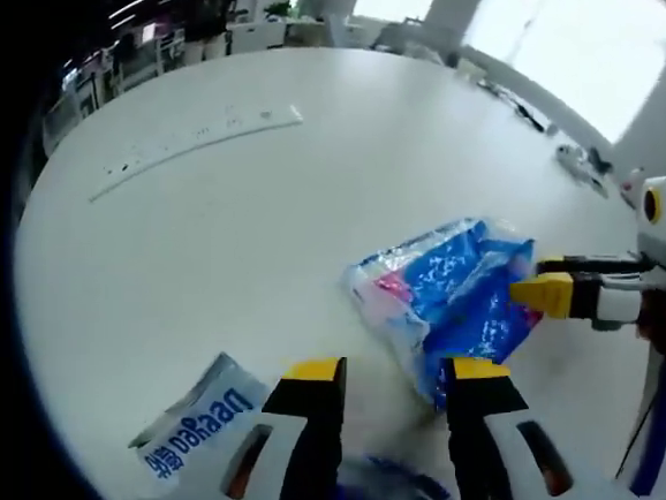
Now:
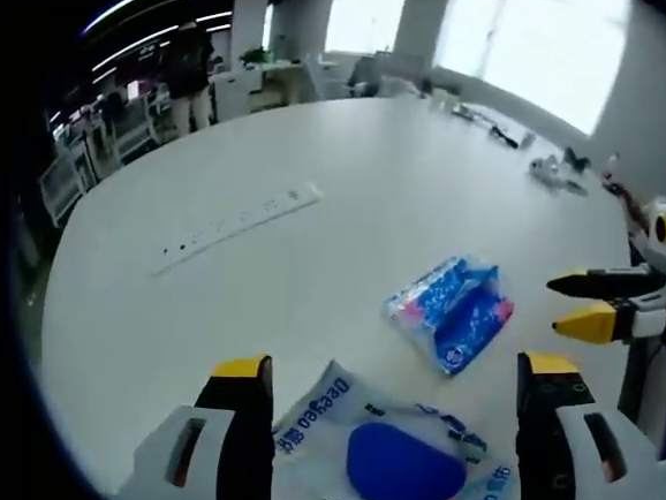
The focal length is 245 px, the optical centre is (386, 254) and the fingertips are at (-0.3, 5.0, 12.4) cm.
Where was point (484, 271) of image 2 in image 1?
[512, 244]
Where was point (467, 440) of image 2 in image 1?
out of view
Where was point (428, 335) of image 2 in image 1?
[414, 336]
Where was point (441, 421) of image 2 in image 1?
[409, 483]
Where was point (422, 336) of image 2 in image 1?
[403, 336]
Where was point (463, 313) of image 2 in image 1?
[478, 305]
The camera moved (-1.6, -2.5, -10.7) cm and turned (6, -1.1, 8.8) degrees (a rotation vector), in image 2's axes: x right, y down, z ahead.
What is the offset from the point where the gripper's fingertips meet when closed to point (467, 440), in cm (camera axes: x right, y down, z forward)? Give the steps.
Match in image 1: out of view, so can't triangulate
Depth by eye ≈ 16.8 cm
Right of the camera ≈ 7.4 cm
Down from the camera ≈ 17.0 cm
From the fingertips = (right, down, depth) - fingertips = (7.4, 17.0, 16.8) - (-0.3, 5.0, 12.4) = (7.7, 12.0, 4.4) cm
Between the fingers? no
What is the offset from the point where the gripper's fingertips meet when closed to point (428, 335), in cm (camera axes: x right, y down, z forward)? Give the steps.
Match in image 1: (414, 336)
Lens distortion: small
Without the rotation = (414, 336) rotated by (-6, 1.1, -8.8) degrees = (435, 360)
Parallax in y = 360 - 335 = 25 px
Pixels from centre = 360 - 254 = 106 px
Depth = (focal length * move down - pixels from centre * move ahead) / parallax = (245 * (-2.5) - 106 * (-10.7)) / 25 = (-612.5 - (-1134.2)) / 25 = 521.7 / 25 = 20.9 cm
Right of the camera ≈ 3.7 cm
Down from the camera ≈ 7.3 cm
From the fingertips = (right, down, depth) - fingertips = (3.7, 7.3, 20.9) - (-0.3, 5.0, 12.4) = (4.0, 2.3, 8.5) cm
Between the fingers? no
